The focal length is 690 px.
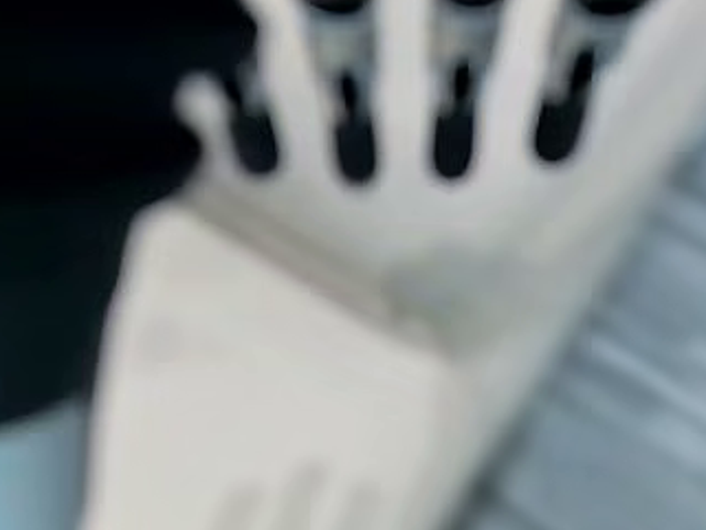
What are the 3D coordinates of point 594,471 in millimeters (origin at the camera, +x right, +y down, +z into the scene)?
(224, 191, 618)

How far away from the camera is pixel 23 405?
0.116m

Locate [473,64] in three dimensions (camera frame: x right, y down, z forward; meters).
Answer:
(0.023, -0.038, 0.133)

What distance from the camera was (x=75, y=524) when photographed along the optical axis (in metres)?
0.186

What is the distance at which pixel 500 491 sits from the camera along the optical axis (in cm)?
61.0

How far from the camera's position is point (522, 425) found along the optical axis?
2.100 feet

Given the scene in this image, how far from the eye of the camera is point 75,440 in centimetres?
17.1

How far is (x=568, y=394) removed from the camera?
25.75 inches

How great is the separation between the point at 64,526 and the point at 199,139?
133mm

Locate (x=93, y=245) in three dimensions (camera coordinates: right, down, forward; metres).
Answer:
(-0.033, -0.002, 0.092)

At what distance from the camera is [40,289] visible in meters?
0.094

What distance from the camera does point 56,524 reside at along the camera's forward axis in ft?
0.580

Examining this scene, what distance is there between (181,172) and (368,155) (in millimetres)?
81

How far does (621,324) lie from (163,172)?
0.676m

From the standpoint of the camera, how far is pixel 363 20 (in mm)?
126
